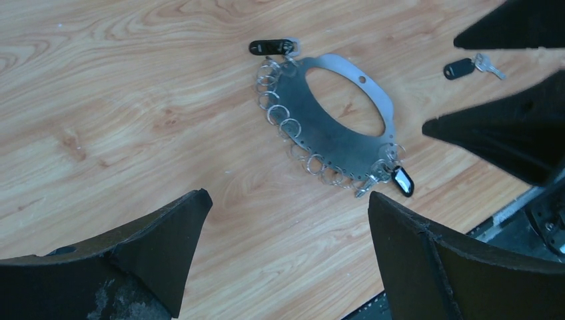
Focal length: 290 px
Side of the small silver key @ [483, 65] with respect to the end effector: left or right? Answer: right
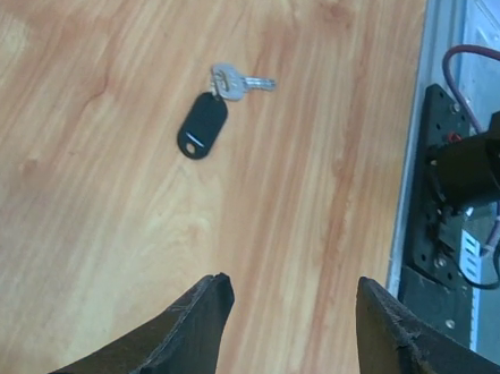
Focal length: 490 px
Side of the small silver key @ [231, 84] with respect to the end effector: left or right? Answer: left
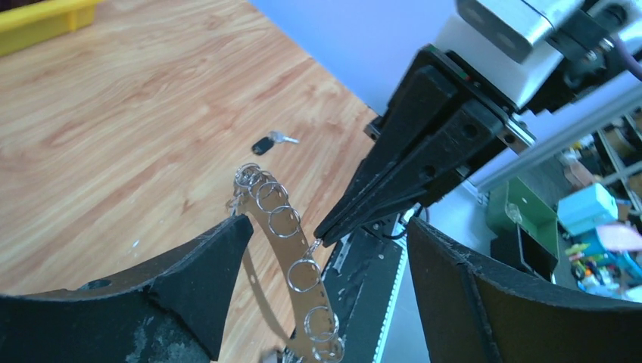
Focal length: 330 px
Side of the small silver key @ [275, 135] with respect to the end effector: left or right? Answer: left
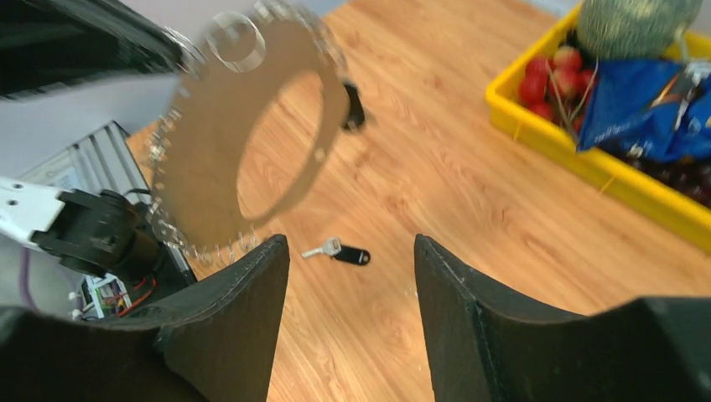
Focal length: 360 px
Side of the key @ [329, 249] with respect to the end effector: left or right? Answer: left
